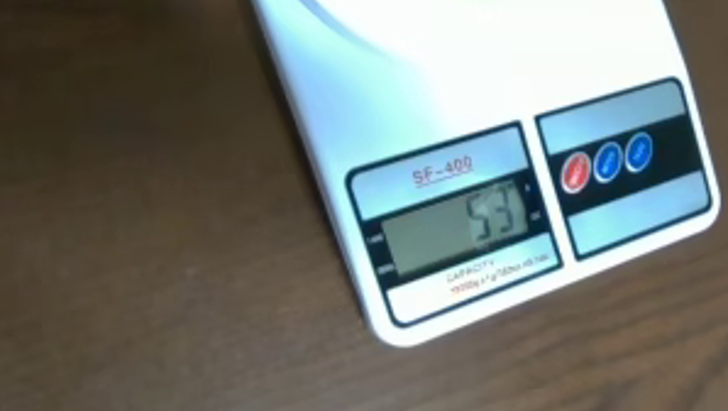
Compute the depth of the spot at (160, 8) in camera coordinates. Answer: 0.289 m
Guess how far the spot at (98, 91) is from the lens. Answer: 0.279 m
What distance is there between the spot at (160, 8) and the spot at (98, 91)? Answer: 0.035 m
